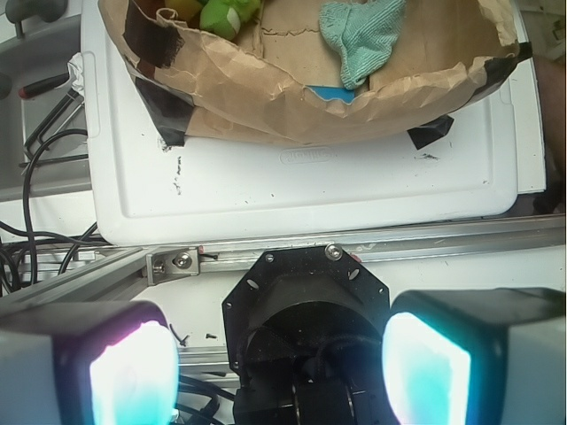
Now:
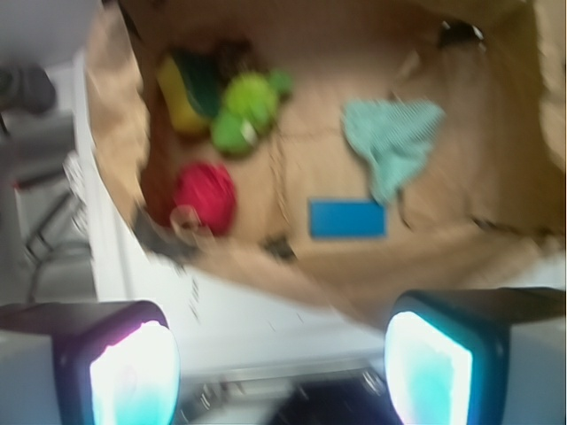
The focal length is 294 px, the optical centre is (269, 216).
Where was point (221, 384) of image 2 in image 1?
[198, 252]
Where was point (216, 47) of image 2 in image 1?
out of view
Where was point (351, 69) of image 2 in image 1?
out of view
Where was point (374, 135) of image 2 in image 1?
[345, 27]
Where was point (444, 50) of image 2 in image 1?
out of view
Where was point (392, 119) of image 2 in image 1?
[363, 16]
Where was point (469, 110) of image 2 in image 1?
[433, 16]
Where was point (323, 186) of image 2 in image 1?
[299, 75]
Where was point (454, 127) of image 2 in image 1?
[420, 31]
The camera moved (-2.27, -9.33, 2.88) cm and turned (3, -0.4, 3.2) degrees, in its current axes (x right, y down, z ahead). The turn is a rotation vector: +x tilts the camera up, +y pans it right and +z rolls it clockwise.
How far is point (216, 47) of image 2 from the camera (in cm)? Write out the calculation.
In image 1: out of view, so can't triangulate
Estimated depth: about 23.2 cm
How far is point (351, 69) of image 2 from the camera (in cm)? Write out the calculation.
In image 1: out of view, so can't triangulate
Estimated depth: about 25.1 cm
